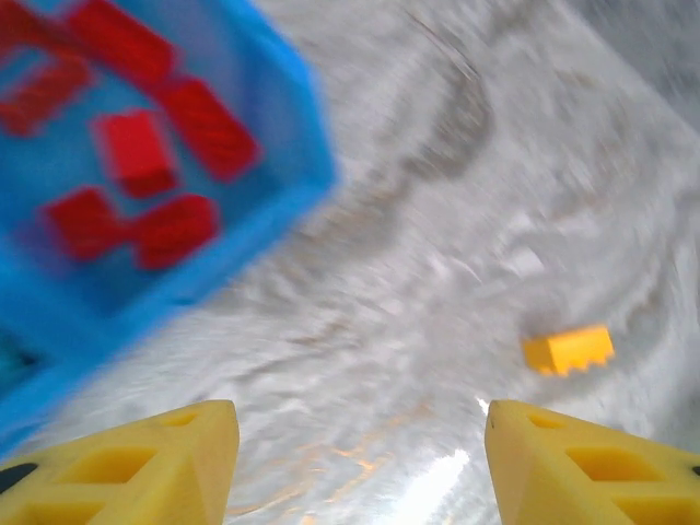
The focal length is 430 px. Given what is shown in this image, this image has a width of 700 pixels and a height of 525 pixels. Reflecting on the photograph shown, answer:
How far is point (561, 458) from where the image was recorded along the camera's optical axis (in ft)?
0.212

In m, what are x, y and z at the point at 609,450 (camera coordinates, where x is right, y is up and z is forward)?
(0.041, -0.030, 0.069)

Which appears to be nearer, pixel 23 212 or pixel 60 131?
pixel 23 212

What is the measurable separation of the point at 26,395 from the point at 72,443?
15.8 centimetres

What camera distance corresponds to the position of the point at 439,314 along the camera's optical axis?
0.301m

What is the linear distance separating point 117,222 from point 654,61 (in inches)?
20.91

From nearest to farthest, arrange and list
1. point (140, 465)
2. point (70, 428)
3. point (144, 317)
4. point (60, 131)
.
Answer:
1. point (140, 465)
2. point (144, 317)
3. point (70, 428)
4. point (60, 131)

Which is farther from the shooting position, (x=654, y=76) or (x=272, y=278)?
(x=654, y=76)

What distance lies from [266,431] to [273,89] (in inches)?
7.67

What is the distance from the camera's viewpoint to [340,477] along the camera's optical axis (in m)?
0.263

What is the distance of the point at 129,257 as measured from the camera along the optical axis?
0.847 feet

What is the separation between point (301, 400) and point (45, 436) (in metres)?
0.142

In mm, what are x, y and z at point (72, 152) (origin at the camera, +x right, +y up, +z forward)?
(-178, 70, 267)

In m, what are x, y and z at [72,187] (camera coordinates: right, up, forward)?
(-0.175, 0.047, 0.262)

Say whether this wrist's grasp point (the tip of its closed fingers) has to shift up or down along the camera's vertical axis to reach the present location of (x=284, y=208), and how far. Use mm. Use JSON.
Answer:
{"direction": "up", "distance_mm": 65}

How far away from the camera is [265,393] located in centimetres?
26.4

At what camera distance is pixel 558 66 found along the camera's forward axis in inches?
14.87

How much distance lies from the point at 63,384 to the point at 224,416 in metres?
0.154

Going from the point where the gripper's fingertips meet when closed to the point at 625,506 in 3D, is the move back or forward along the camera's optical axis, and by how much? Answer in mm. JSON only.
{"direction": "back", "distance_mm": 37}

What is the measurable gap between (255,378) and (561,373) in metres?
0.199

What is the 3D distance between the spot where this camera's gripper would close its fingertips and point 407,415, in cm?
20.1

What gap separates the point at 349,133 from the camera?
0.317 meters

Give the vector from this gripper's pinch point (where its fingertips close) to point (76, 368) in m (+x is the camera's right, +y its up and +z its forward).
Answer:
(-0.128, -0.012, 0.099)

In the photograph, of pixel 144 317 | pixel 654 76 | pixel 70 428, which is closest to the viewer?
pixel 144 317

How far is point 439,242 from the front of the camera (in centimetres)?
31.3

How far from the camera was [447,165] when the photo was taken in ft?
1.081

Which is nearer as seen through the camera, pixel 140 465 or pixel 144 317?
pixel 140 465
